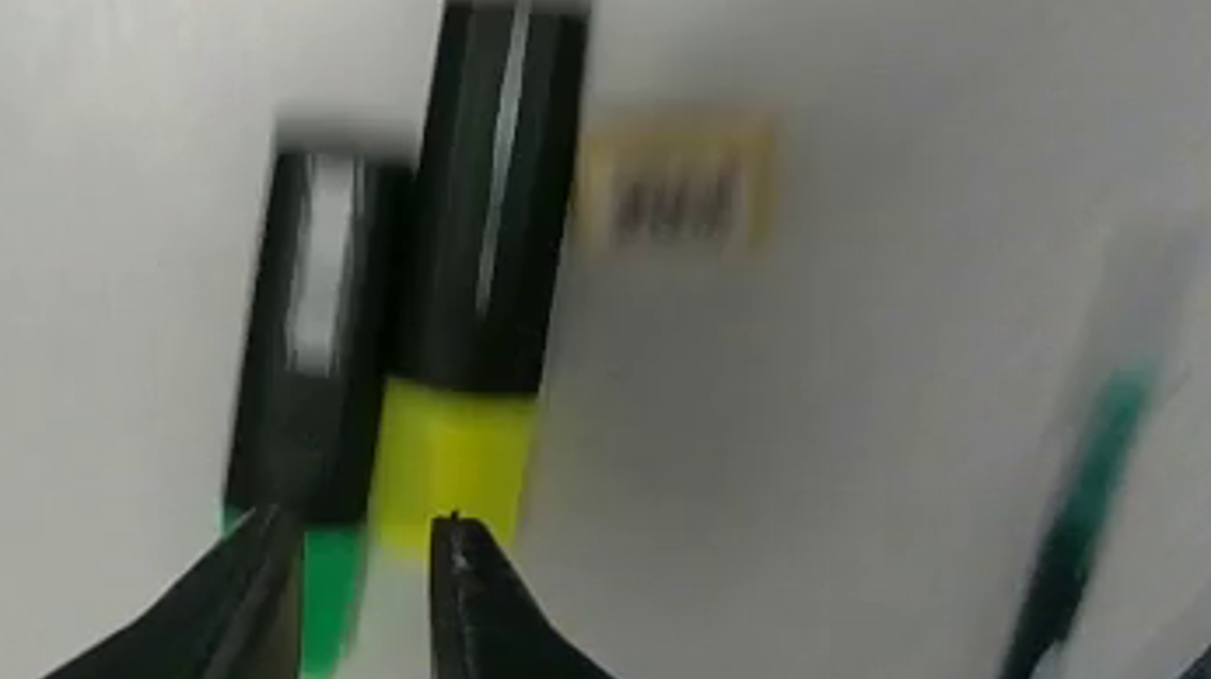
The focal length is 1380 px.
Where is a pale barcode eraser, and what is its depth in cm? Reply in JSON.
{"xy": [673, 183], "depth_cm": 23.8}
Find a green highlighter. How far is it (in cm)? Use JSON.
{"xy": [316, 344], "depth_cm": 25.0}
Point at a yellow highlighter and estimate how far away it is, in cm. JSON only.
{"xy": [512, 43], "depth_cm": 23.3}
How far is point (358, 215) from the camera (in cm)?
24.8
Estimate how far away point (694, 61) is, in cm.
24.2
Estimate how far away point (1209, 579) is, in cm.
26.7
